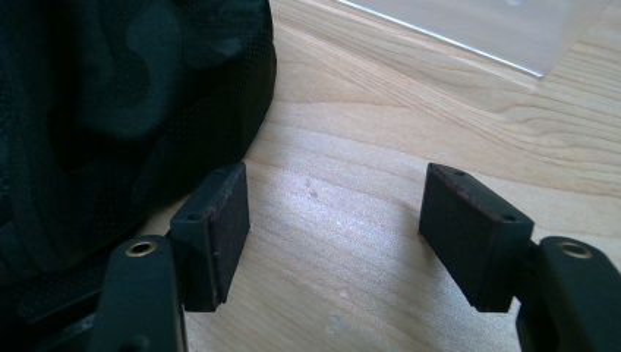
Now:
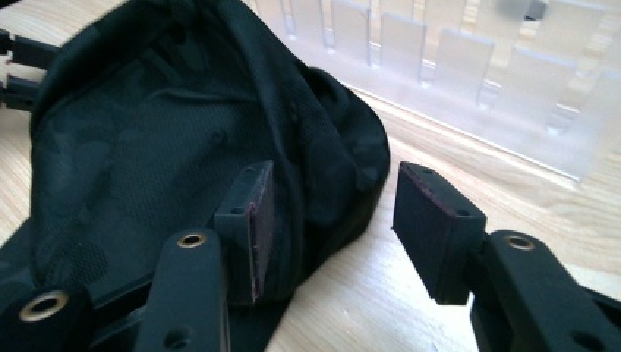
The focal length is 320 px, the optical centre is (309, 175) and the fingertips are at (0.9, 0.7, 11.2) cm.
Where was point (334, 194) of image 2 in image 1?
[153, 81]
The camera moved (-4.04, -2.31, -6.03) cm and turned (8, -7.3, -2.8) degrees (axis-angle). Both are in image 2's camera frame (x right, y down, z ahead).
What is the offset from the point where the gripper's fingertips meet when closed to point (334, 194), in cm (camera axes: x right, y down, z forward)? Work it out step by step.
Match in image 1: (153, 81)
Lens distortion: small
Without the rotation = (153, 81) rotated by (-8, 7.3, 2.8) degrees = (208, 125)
Parallax in x = 208 - 334 = -126 px
Pixels from centre = 208 - 309 = -101 px
Depth = (focal length × move right - pixels from centre × move ahead) / parallax = (320 × (-4.04) - (-101) × (-6.03)) / (-126) = (-1292.8 - 609.03) / (-126) = -1901.83 / (-126) = 15.1 cm
Right of the camera = (x - centre x) × depth / focal length = (334 - 309) × 15.1 / 320 = 1.2 cm
Down from the camera = (y - centre y) × depth / focal length = (194 - 175) × 15.1 / 320 = 0.9 cm
Offset = (right, down, depth) - fingertips = (1.2, 0.9, 15.1) - (0.9, 0.7, 11.2) = (0.3, 0.2, 3.9) cm
Between the fingers? no
